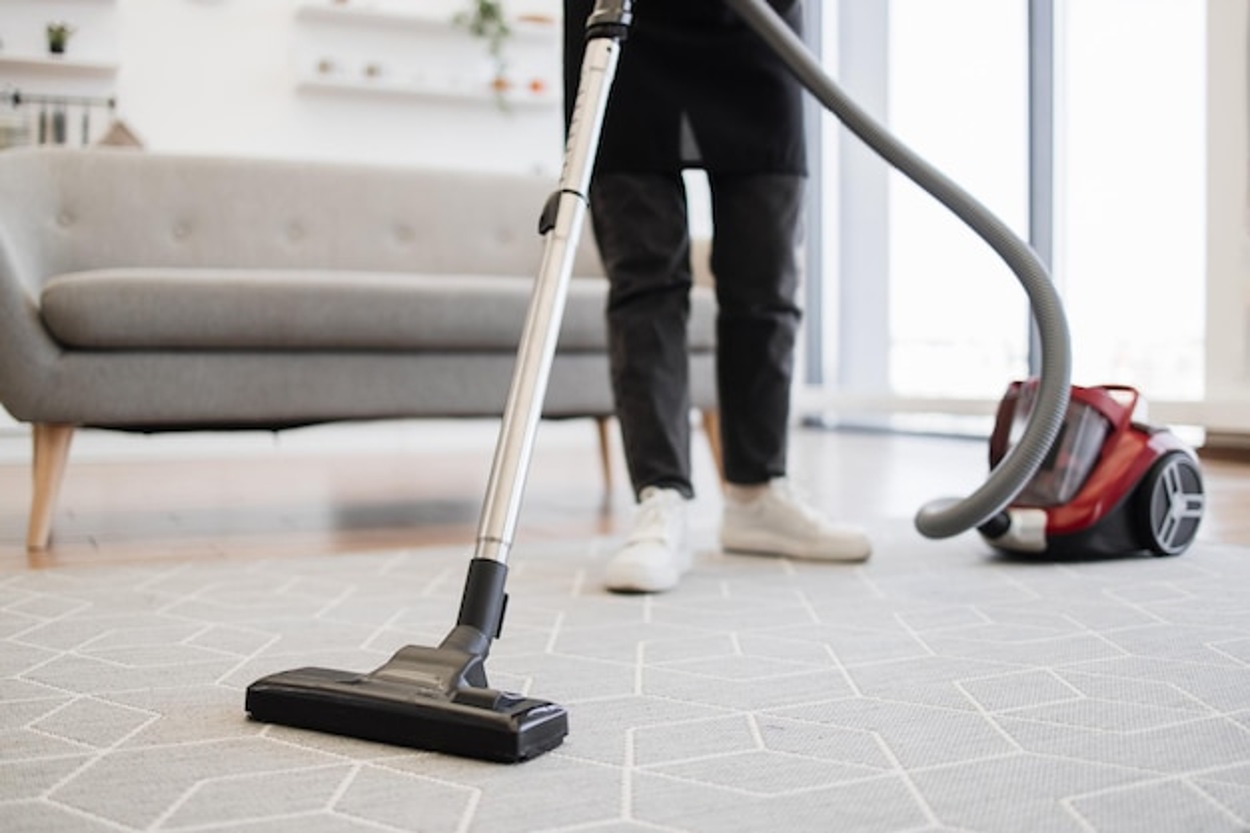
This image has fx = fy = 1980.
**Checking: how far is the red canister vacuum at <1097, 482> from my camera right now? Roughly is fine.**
305 cm, roughly.

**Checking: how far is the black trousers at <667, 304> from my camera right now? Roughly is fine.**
303 cm, roughly.

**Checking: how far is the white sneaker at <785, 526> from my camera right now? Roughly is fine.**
315 cm, roughly.

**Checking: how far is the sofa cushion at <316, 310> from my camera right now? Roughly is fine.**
361 cm, roughly.

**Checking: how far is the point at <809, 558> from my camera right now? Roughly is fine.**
313 cm, roughly.

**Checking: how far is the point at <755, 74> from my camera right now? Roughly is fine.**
309 cm, roughly.

